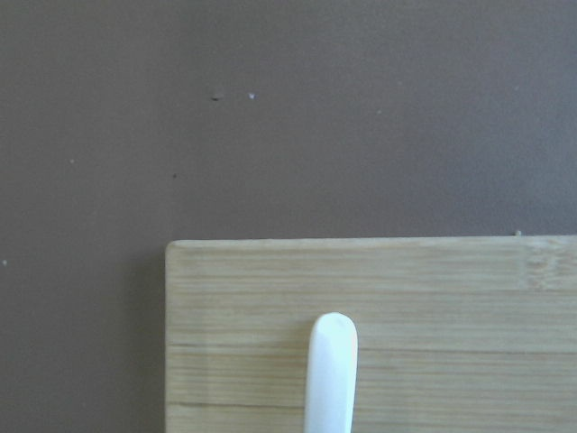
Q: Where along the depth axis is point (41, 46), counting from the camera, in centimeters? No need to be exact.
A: The distance from the camera to point (41, 46) is 20 centimeters.
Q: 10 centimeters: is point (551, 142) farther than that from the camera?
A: yep
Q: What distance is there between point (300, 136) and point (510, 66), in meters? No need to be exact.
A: From point (300, 136) to point (510, 66) it is 0.09 meters.
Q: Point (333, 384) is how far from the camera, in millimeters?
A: Relative to the camera, point (333, 384) sits at a depth of 145 millimeters.
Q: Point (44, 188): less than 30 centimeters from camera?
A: yep
